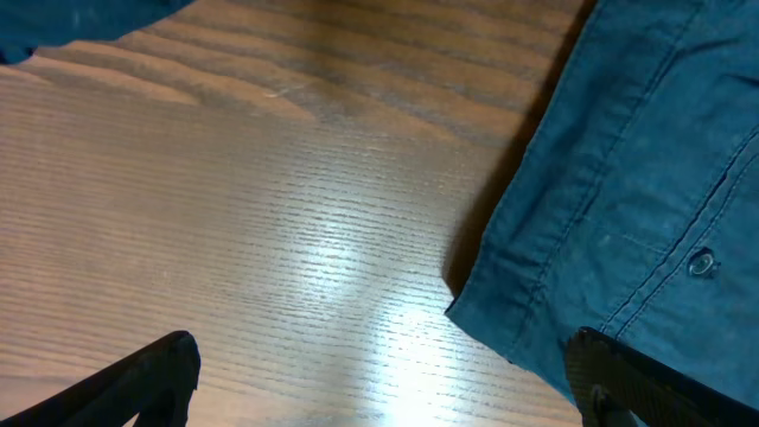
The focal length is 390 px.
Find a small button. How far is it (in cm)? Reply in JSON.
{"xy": [702, 265], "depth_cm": 20.3}
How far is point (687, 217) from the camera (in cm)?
19.4
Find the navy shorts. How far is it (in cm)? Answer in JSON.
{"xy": [620, 247], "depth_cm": 19.9}
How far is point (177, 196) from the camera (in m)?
0.209
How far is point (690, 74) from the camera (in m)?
0.176
